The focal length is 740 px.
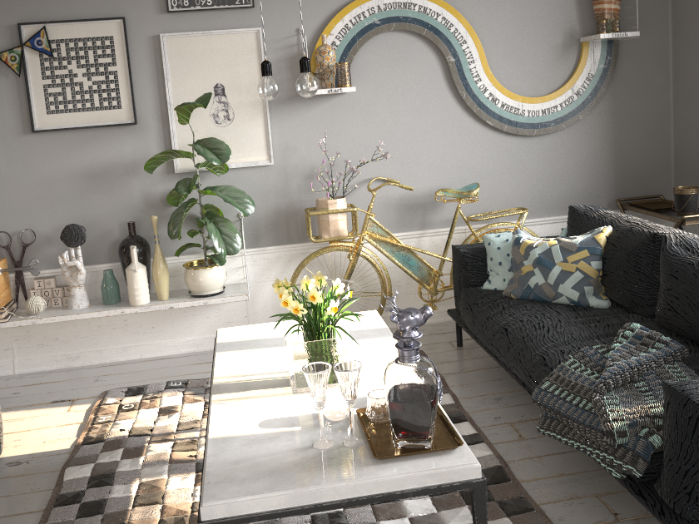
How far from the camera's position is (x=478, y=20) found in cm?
438

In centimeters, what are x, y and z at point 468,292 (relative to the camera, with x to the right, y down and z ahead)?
(63, 16, 392)

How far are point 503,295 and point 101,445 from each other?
202 cm

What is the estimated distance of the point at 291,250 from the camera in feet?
14.8

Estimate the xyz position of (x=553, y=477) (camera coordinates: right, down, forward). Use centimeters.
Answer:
(76, 80, 282)

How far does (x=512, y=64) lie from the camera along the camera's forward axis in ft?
14.7

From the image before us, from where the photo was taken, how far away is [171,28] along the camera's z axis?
413 cm

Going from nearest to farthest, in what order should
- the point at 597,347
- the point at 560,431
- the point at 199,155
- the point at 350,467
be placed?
the point at 350,467, the point at 560,431, the point at 597,347, the point at 199,155

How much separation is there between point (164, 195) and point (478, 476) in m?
2.93

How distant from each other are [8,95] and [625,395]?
3535mm

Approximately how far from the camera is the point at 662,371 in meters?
2.53

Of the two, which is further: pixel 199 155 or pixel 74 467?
pixel 199 155

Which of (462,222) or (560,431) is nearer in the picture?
(560,431)

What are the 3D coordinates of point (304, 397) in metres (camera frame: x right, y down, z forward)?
(-0.14, 0.44, 2.43)

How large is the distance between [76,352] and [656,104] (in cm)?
392

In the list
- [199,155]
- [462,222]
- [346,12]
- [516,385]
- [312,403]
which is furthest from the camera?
[462,222]

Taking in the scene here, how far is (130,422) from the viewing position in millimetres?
3546

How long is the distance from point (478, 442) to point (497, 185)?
6.57 ft

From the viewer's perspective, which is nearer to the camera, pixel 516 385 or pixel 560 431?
pixel 560 431

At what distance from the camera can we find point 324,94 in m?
4.34

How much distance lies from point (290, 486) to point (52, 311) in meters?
2.76

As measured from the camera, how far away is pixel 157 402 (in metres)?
3.75

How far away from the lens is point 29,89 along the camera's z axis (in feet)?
13.3
